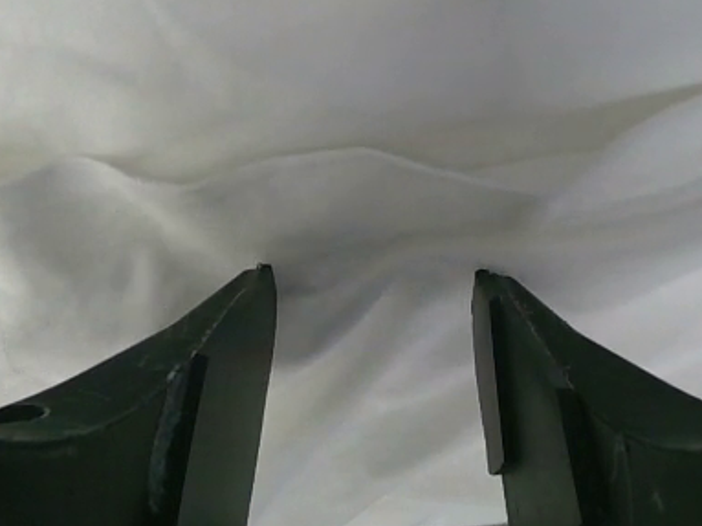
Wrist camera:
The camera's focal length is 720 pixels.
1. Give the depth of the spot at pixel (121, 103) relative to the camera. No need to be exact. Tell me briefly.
Depth: 14 cm.
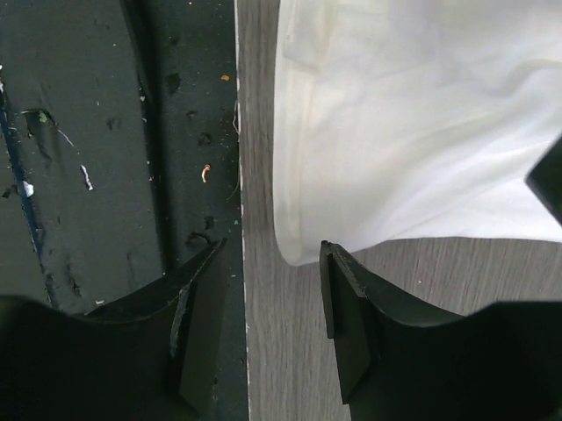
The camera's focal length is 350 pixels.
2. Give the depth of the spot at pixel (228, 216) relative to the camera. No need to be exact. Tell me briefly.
Depth: 20 cm.
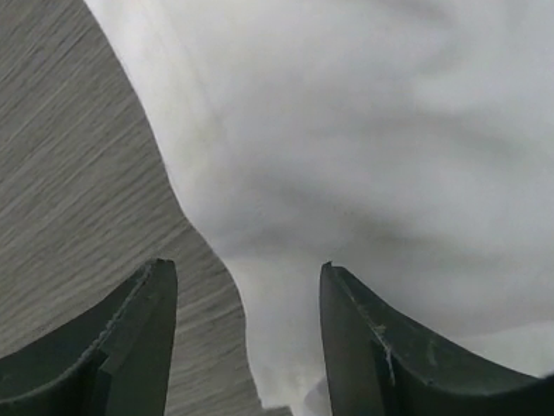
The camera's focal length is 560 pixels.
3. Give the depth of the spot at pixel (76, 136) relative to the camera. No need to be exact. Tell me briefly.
Depth: 21 cm.
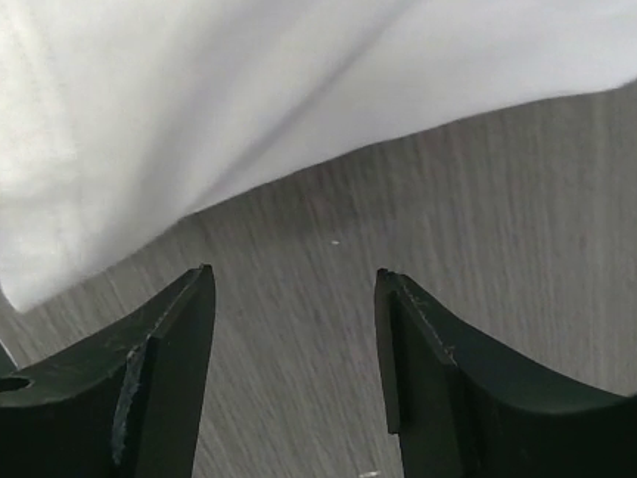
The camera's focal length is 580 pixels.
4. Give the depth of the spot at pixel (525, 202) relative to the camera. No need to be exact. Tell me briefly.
Depth: 19 cm.
